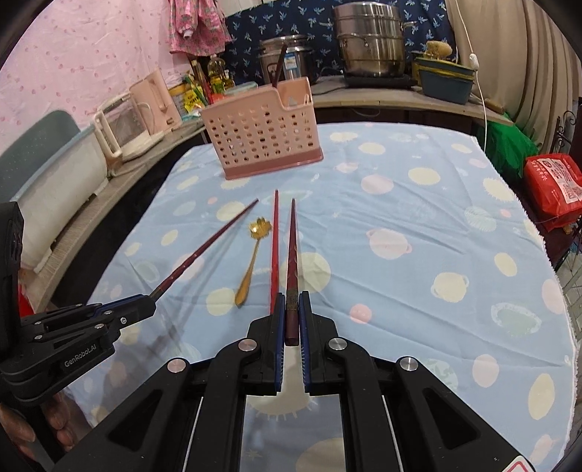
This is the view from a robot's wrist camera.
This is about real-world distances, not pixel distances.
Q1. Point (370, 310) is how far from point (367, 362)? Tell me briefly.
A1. That's roughly 13.4 centimetres.

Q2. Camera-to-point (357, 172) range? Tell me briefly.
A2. 33.7 centimetres.

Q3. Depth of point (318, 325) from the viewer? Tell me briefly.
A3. 8.7 centimetres, roughly.

